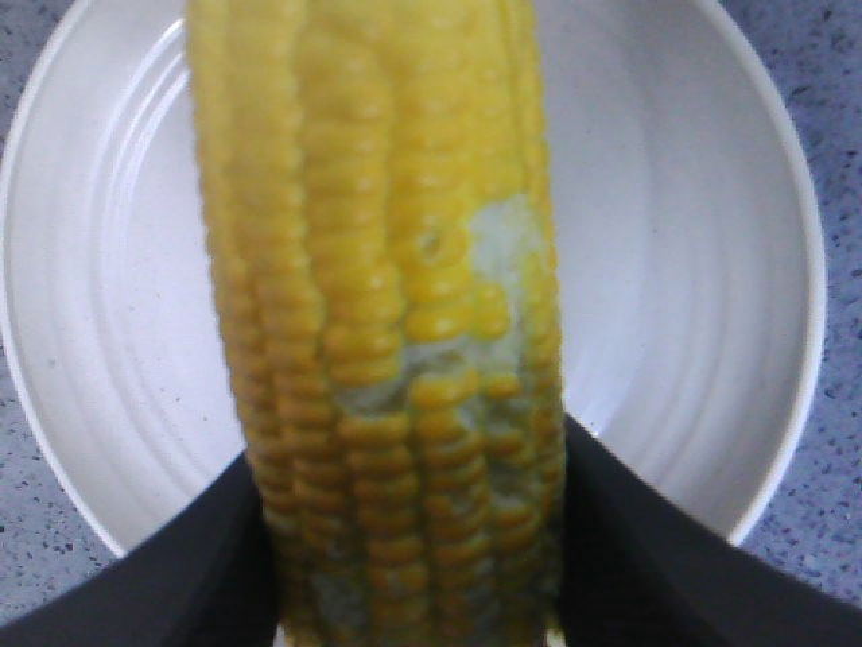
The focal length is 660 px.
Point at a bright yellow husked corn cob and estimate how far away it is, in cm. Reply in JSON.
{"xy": [372, 154], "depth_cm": 7.3}
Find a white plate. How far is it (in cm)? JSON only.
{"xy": [692, 248], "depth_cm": 15.2}
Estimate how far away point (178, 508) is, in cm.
19.0
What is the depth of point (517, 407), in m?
0.083
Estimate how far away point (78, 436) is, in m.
0.190
